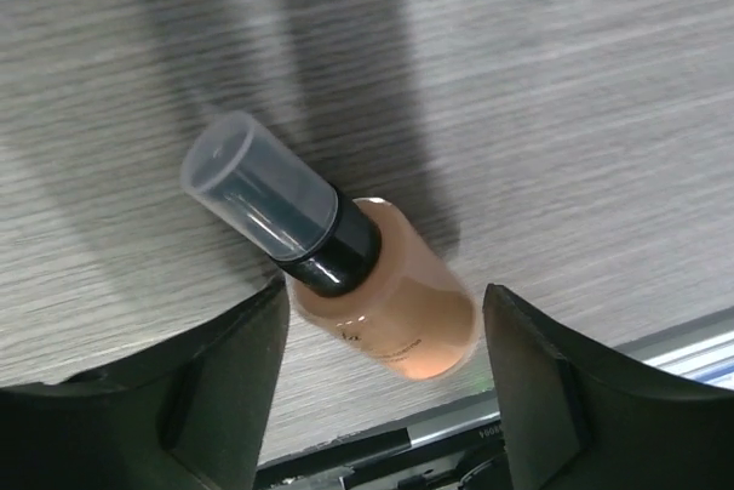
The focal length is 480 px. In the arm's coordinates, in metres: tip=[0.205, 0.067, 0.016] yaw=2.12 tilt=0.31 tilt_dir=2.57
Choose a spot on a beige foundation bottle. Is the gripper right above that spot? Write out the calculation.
Beige foundation bottle: pixel (382, 302)
Spot straight below the gripper: (380, 293)
Error right in the image ≈ -0.005 m
Error up in the image ≈ 0.021 m
Image right, in the arm's axes = (cos(yaw), sin(yaw)) = (cos(2.12), sin(2.12)) = (-0.522, 0.853)
Image up, in the arm's axes = (-sin(yaw), cos(yaw)) = (-0.853, -0.522)
Move = error right · image right + error up · image up = -0.005 · (-0.522, 0.853) + 0.021 · (-0.853, -0.522) = (-0.015, -0.015) m
Target = tip + move = (0.205, 0.067) + (-0.015, -0.015) = (0.190, 0.052) m
Length of the move = √((-0.015)² + (-0.015)²) = 0.021 m
Lined up (within 0.02 m)? 0.021 ≥ 0.02, so no
